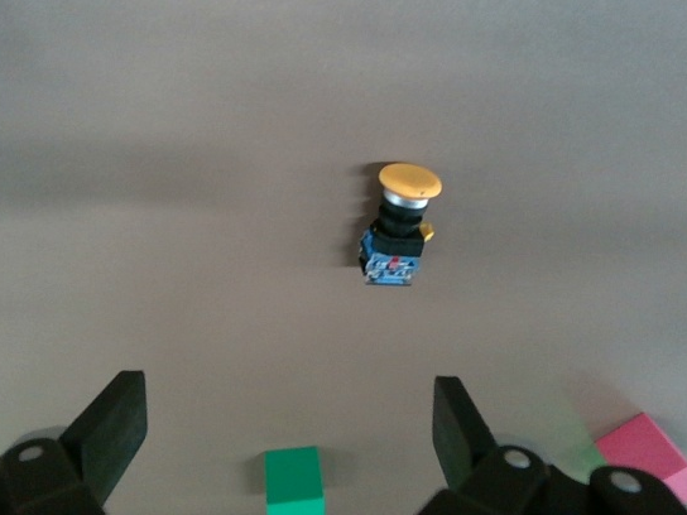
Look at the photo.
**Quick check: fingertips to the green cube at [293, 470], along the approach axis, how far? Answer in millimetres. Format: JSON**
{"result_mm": 246}

